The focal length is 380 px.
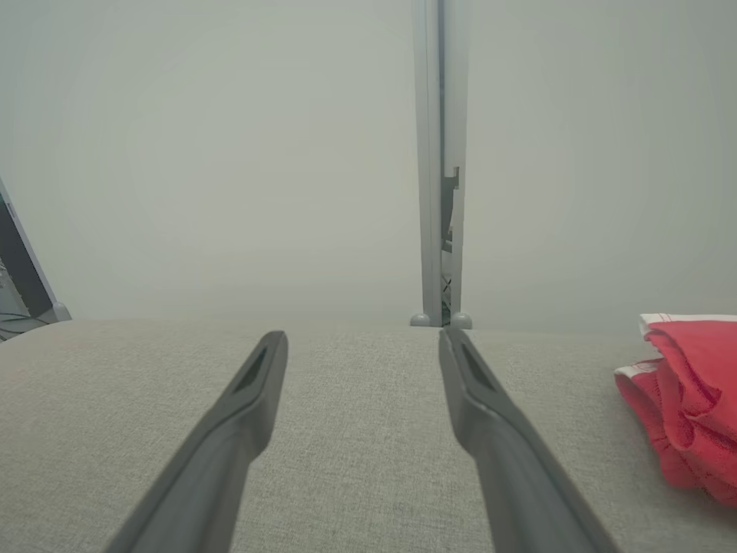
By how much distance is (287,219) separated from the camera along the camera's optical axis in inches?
27.90

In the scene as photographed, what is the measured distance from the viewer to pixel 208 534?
2.14 inches

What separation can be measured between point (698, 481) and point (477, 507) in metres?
0.118

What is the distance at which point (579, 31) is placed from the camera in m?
0.505

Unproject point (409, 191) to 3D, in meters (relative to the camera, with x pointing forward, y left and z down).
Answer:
(0.641, -0.067, -0.139)

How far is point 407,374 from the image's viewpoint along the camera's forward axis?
0.328 m

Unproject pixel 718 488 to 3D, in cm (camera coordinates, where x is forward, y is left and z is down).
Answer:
(17.8, -17.5, 10.6)

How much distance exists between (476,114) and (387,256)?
26.2 cm

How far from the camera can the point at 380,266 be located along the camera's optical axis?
700 mm

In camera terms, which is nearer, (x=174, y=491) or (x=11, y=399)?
(x=174, y=491)

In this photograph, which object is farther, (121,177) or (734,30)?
(121,177)

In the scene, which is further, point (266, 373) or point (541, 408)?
point (541, 408)

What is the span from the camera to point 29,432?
291 mm

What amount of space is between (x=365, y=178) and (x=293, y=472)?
1.668ft

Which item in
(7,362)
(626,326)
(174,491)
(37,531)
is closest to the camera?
(174,491)

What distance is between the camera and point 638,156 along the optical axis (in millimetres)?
539

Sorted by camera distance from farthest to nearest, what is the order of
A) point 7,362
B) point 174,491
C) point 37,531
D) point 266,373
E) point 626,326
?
point 626,326, point 7,362, point 37,531, point 266,373, point 174,491

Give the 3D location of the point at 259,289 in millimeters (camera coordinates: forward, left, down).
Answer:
(782, 226, 28)

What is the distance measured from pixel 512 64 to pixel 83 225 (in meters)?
0.896

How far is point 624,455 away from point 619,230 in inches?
17.65

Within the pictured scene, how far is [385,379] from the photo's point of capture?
32.3 centimetres

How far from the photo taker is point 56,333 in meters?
0.502

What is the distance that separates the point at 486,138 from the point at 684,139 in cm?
25.6
